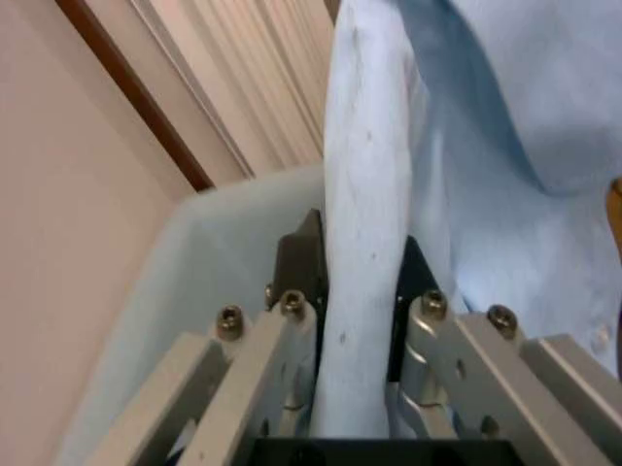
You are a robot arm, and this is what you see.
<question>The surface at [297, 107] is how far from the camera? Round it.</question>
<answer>120 centimetres</answer>
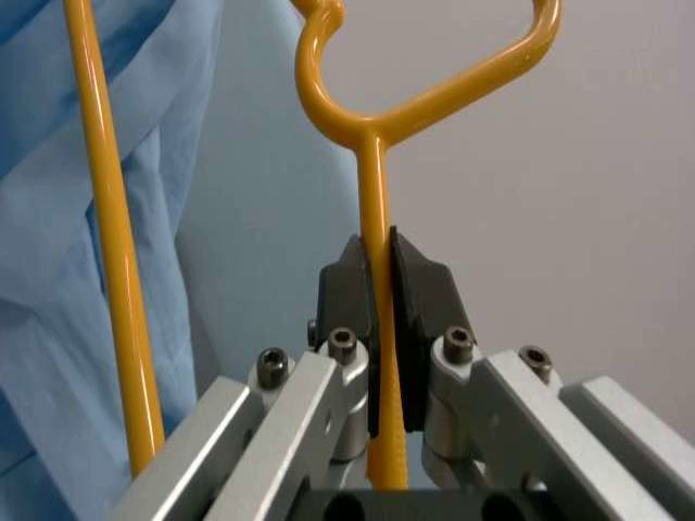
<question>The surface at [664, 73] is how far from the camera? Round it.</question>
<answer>65 centimetres</answer>
